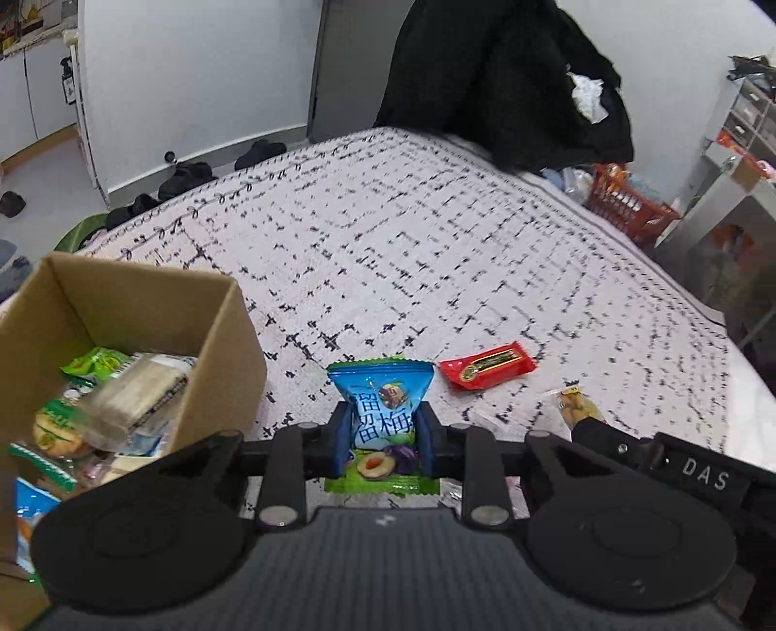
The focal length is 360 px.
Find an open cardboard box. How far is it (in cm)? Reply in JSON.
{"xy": [146, 311], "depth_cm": 17.5}
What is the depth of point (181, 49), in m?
0.79
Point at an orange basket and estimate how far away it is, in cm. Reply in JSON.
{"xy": [626, 204], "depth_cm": 44.0}
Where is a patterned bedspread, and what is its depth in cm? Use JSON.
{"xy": [412, 243], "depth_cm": 34.2}
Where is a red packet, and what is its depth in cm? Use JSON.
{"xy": [488, 372], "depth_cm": 24.4}
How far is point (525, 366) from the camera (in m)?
0.25
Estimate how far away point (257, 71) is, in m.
1.08
